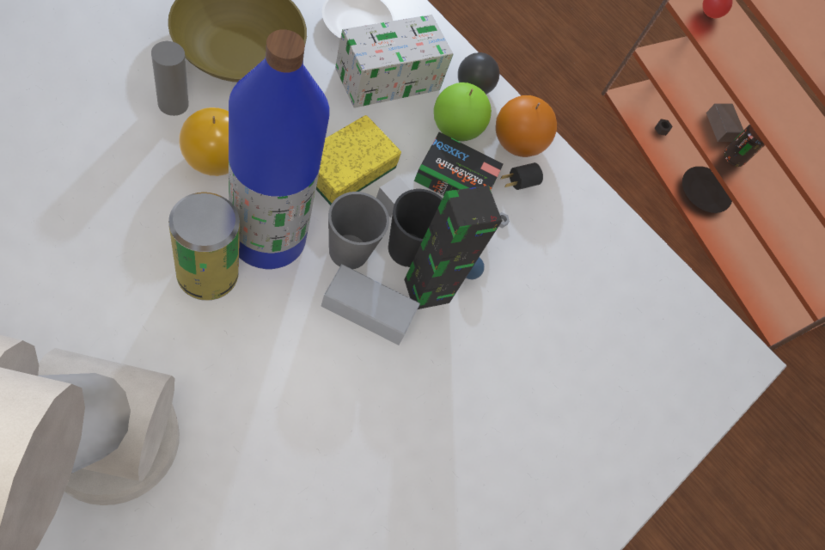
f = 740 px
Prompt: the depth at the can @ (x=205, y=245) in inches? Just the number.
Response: 27.5

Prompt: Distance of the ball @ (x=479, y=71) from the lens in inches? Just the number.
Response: 38.2

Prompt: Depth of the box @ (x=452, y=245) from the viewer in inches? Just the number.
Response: 28.2

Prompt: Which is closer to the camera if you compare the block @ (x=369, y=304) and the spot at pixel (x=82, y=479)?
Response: spot at pixel (x=82, y=479)

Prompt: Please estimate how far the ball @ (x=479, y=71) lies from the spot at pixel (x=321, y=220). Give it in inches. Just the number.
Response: 11.6

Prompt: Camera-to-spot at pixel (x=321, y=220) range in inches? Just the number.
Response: 34.6

